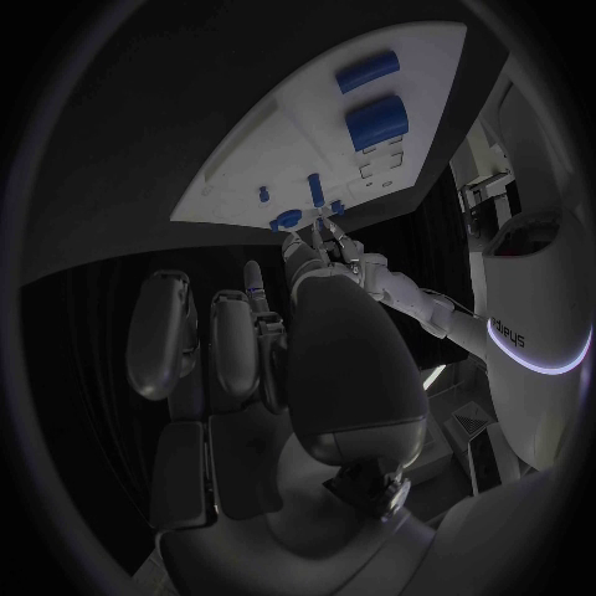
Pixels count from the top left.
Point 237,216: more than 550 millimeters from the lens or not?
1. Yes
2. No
2.
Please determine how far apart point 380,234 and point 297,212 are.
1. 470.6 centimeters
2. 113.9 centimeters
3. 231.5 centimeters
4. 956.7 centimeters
2.
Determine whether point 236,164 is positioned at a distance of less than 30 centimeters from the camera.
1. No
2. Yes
2.
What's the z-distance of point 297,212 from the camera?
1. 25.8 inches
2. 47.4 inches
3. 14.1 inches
3.
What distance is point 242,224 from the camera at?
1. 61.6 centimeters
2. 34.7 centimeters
2.
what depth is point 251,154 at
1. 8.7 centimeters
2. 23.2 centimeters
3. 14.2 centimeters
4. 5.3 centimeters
3.
